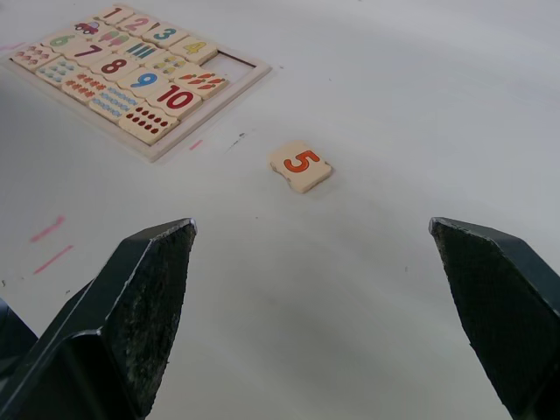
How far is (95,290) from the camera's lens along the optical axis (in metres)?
0.061

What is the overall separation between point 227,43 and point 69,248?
21.3cm

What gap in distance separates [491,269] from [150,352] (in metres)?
0.074

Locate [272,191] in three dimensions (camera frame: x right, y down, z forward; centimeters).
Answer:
(-0.5, -1.0, 20.3)

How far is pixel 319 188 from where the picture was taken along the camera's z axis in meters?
0.203

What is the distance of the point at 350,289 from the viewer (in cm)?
16.0

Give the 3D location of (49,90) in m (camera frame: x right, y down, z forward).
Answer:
(-0.182, -0.092, 0.266)

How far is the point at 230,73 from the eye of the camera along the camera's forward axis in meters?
0.272

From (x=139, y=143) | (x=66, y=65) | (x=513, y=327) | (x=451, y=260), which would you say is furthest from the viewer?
(x=66, y=65)

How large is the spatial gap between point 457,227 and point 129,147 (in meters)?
0.208

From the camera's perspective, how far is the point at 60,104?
10.10 inches

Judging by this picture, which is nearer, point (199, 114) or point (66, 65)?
point (199, 114)

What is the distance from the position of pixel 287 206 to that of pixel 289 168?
2.9 cm

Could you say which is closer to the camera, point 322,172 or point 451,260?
point 451,260

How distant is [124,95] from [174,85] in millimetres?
37

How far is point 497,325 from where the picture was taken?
7.1 centimetres

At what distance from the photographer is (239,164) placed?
217 mm

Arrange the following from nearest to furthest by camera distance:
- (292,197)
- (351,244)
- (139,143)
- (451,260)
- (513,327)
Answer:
(513,327), (451,260), (351,244), (292,197), (139,143)

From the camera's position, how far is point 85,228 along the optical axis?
19.2 centimetres

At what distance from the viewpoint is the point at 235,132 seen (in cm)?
23.4

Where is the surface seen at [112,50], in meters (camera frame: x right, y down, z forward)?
(-0.145, -0.136, 0.293)

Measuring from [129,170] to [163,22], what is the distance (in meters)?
0.184

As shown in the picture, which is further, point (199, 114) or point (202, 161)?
point (199, 114)
